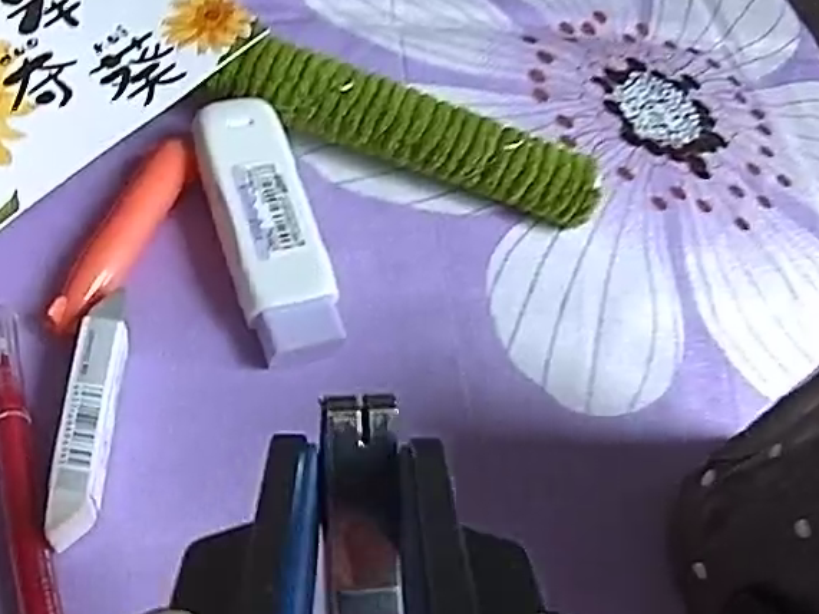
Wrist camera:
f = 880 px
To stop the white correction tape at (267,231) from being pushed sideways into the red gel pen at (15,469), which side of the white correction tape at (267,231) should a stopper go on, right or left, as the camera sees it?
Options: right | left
left
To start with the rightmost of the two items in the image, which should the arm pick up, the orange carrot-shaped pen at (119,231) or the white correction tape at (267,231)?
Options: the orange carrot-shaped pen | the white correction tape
the white correction tape
